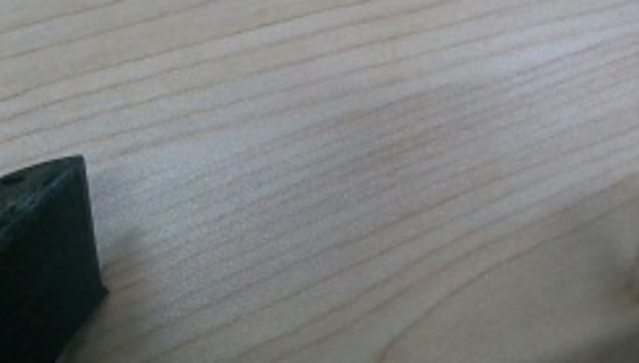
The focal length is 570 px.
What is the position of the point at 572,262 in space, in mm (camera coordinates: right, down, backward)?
(46, 15, -102)

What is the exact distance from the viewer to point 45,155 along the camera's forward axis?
0.11 m

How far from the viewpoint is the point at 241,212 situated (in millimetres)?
105

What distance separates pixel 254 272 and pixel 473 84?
0.06 meters

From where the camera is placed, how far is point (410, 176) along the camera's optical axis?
108mm

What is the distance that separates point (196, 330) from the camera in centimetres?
9.6

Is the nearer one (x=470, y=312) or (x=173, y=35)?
(x=470, y=312)

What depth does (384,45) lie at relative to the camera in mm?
120

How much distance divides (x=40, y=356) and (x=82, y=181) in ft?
0.08

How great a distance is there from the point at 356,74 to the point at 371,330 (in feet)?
0.17

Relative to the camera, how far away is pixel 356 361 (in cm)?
9.5

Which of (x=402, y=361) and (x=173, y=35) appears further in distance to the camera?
(x=173, y=35)

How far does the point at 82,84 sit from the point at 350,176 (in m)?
0.06

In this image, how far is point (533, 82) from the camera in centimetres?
11.7

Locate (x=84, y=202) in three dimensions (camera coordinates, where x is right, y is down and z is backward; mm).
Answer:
(-33, 3, -81)

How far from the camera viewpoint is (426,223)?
4.12 inches

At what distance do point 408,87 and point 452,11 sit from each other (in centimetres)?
2.3

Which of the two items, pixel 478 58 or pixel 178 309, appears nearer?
pixel 178 309

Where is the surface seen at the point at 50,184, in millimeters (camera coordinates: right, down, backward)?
(-35, 0, -74)

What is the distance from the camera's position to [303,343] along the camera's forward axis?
0.10 meters

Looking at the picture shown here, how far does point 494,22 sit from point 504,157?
0.03 m
